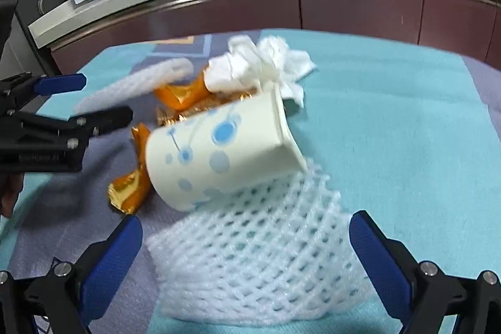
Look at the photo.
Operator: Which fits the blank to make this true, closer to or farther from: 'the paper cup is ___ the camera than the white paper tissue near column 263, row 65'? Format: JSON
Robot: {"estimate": "closer to"}
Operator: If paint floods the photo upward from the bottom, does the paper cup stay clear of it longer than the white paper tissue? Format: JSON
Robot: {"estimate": "no"}
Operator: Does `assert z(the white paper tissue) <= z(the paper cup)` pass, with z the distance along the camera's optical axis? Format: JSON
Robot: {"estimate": "no"}
